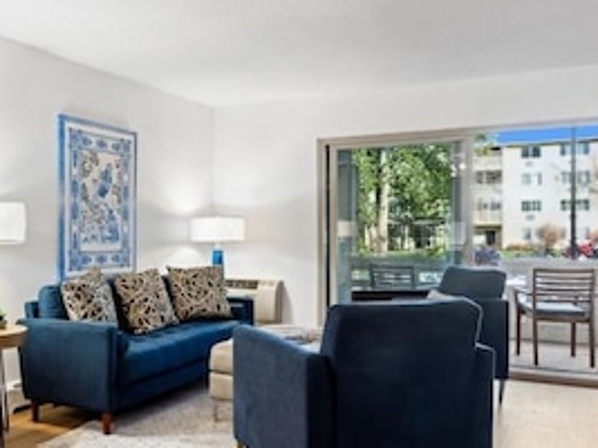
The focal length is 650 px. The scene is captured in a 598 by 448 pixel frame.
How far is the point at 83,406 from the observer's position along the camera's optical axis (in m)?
3.55

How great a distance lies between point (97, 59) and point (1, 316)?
2.06 m

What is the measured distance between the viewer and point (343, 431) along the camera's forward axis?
7.87 feet

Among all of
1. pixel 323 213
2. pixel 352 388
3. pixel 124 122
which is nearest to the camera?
pixel 352 388

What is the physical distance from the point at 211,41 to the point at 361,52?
3.51 feet

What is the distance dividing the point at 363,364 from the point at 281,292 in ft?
12.1

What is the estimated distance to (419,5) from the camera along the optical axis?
3784 millimetres

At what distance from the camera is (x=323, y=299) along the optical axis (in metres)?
6.04

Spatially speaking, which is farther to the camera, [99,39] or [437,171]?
[437,171]

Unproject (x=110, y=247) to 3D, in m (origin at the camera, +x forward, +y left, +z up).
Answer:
(4.91, 1.50, -0.19)

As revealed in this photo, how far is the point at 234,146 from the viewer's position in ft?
20.9

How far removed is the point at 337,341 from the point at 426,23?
2435 mm

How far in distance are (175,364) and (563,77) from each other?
11.9 feet

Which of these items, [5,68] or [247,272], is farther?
[247,272]

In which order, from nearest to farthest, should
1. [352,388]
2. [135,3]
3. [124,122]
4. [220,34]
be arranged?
[352,388]
[135,3]
[220,34]
[124,122]

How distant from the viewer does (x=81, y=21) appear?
3710mm

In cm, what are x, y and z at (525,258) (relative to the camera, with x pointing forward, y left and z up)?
(558, -176, -29)

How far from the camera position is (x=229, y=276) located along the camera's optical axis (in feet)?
20.5

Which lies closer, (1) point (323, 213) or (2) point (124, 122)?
(2) point (124, 122)

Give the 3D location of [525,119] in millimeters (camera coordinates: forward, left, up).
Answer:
(5435, -1695, 800)

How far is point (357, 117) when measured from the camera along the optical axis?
19.5 feet

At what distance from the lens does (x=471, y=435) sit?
2.63 metres

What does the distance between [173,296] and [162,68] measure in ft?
5.74
